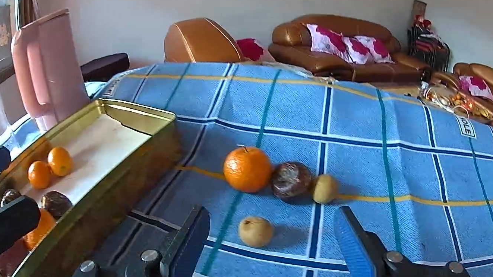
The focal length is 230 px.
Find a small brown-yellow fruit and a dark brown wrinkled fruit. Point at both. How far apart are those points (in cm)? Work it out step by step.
Small brown-yellow fruit: at (256, 232), depth ≈ 16.7 cm
Dark brown wrinkled fruit: at (291, 177), depth ≈ 21.1 cm
Gap in the image plane ≈ 4.8 cm
Depth gap = 21.1 - 16.7 = 4.4 cm
Distance = √(gap in the image plane² + depth gap²) = √(4.8² + 4.4²) = 6.5 cm
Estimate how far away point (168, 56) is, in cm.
164.4
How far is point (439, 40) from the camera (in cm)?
261.0
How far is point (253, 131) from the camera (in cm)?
28.7
